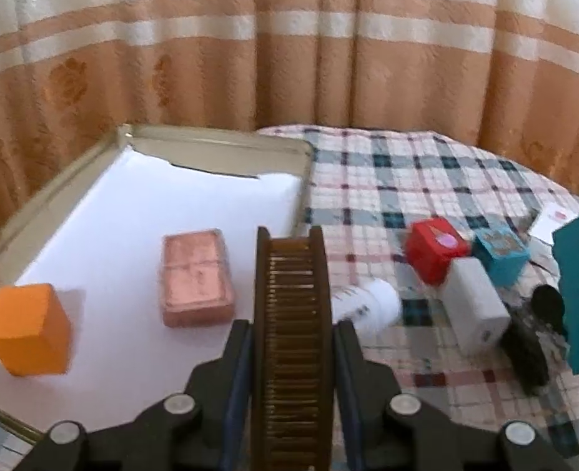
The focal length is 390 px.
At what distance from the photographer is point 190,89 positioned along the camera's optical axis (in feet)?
1.745

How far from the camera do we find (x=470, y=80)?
0.429 m

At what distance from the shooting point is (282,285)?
120mm

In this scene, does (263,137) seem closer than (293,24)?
Yes

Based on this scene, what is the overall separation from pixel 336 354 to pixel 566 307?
104 mm

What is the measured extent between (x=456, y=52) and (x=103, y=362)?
0.502 m

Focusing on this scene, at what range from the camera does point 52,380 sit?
6.92 inches

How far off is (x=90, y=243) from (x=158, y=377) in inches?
5.25

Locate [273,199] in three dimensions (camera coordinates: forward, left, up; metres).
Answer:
(0.332, 0.014, 0.032)

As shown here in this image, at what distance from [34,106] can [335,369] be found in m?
0.637

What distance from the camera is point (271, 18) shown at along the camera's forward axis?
449 millimetres

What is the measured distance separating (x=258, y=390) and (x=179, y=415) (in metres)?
0.032

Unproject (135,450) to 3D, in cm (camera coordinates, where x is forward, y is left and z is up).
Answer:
(6.1, 3.0, -4.1)

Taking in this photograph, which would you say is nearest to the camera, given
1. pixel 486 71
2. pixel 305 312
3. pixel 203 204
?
pixel 305 312

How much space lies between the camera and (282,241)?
0.427 ft

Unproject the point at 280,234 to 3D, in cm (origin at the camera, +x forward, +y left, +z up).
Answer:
(29.4, 0.7, 0.0)

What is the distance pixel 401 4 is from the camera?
0.406 m

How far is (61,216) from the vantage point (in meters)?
0.275

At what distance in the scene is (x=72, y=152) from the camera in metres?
0.566

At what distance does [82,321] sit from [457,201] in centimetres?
34.1

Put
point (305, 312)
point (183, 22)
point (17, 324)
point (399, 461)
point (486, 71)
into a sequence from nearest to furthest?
1. point (399, 461)
2. point (305, 312)
3. point (17, 324)
4. point (486, 71)
5. point (183, 22)

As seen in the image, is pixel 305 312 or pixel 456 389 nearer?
pixel 305 312

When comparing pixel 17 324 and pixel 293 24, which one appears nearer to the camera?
pixel 17 324
